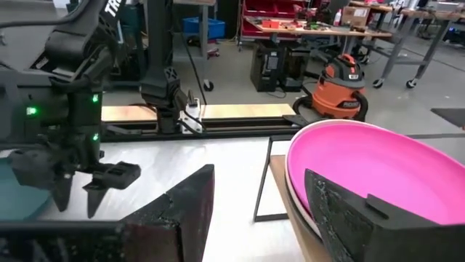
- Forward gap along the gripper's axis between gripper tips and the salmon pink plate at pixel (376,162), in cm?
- 16.2 cm
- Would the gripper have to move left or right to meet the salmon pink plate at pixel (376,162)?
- right
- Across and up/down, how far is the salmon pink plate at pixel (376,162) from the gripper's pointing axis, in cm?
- right 16.6 cm, down 8.1 cm
